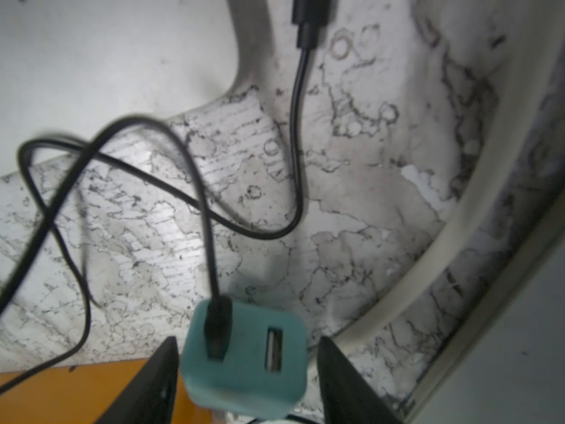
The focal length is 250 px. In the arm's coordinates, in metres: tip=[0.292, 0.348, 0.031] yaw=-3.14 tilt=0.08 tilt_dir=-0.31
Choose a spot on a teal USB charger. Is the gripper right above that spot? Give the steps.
Teal USB charger: pixel (249, 381)
Going straight down, the gripper lands at: (250, 354)
Offset right in the picture ≈ 0.000 m
Offset up in the picture ≈ 0.003 m
Picture right, in the arm's axes = (cos(yaw), sin(yaw)) = (cos(-3.14), sin(-3.14)) = (-1.000, -0.002)
Picture up, in the arm's axes = (-sin(yaw), cos(yaw)) = (0.002, -1.000)
Move = offset right × picture right + offset up × picture up = 0.000 × (-1.000, -0.002) + 0.003 × (0.002, -1.000) = (0.000, -0.003) m
Target = tip + move = (0.292, 0.348) + (0.000, -0.003) = (0.292, 0.345) m
Distance to move = √(0.000² + (-0.003)²) = 0.003 m
Lined up (within 0.02 m)? 0.003 < 0.02, so yes
